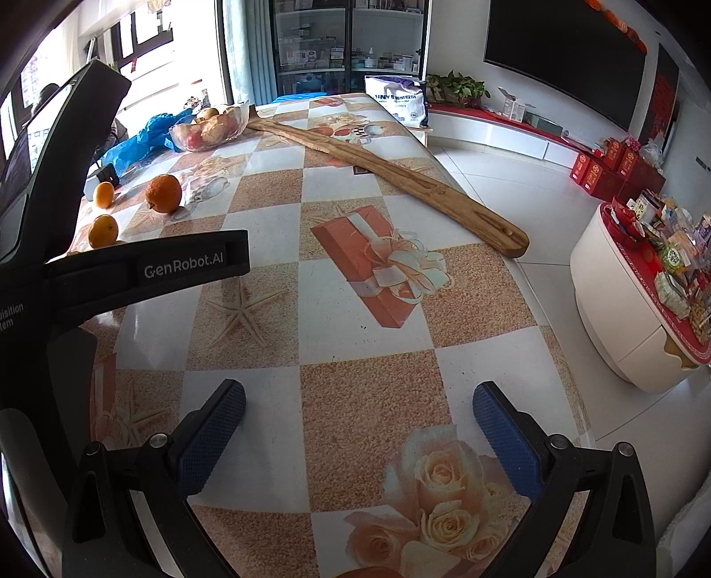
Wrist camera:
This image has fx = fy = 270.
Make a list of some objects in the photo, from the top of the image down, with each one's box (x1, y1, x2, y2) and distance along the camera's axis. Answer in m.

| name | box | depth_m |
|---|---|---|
| green potted plant | [440, 71, 491, 108] | 1.316 |
| green potted plant | [426, 74, 446, 103] | 1.369 |
| white plastic package | [365, 76, 427, 128] | 1.177 |
| glass fruit bowl | [169, 102, 249, 152] | 0.263 |
| wooden stick | [248, 105, 529, 258] | 0.158 |
| orange fruit | [145, 175, 182, 213] | 0.177 |
| red gift box | [311, 205, 451, 328] | 0.153 |

